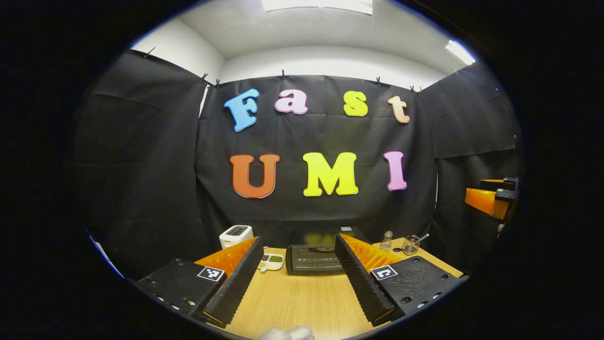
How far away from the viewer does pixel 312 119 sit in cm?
90.2

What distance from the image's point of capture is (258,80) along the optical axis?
904 millimetres

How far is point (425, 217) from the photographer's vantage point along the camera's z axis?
0.780 meters

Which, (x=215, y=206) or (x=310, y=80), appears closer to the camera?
(x=215, y=206)

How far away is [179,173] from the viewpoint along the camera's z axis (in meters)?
0.613

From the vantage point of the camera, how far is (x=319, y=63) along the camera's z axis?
935mm

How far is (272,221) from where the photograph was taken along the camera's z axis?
2.599 feet

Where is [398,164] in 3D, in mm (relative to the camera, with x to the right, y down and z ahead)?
(632, -62, 839)

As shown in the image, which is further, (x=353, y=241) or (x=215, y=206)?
(x=215, y=206)

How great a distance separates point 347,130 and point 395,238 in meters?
0.889

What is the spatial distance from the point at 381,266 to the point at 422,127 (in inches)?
48.10

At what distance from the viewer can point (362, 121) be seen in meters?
0.905

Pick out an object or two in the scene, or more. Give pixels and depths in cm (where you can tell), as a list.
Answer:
- black electric oven (315, 259): 46.9 cm
- utensil (423, 237)
- wooden table (302, 302)
- white toaster (236, 235): 57.5 cm
- clear bottle (387, 240)

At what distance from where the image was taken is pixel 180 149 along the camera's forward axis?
62.2cm

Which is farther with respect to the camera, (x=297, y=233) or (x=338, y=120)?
(x=338, y=120)

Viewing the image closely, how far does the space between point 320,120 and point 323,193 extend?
1.681ft

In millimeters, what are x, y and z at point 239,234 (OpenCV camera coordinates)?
(-274, 315, 585)

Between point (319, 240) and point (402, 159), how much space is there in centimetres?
78.7
